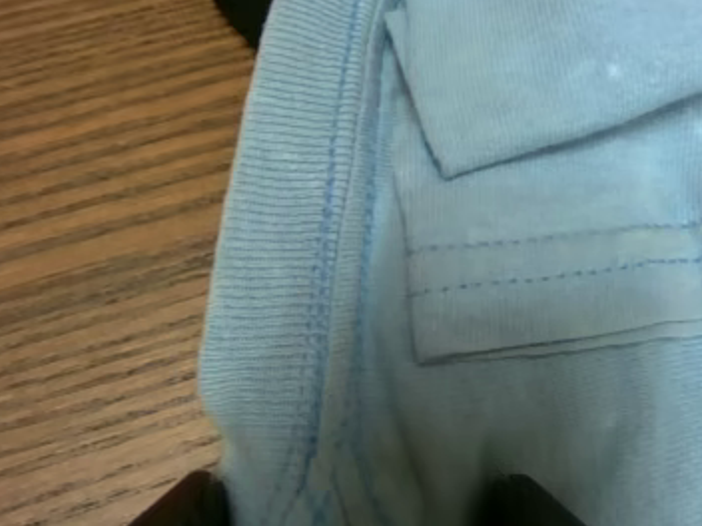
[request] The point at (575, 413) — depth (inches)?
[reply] It's roughly 3.6 inches from the lens.
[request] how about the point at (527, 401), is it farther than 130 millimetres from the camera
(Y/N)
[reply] N
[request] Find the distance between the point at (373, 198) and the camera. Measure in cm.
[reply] About 10.1 centimetres.
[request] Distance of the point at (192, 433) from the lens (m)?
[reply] I'd say 0.102 metres.
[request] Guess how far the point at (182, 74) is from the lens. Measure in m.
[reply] Approximately 0.123 metres.
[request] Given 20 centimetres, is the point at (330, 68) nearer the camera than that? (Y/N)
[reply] Y
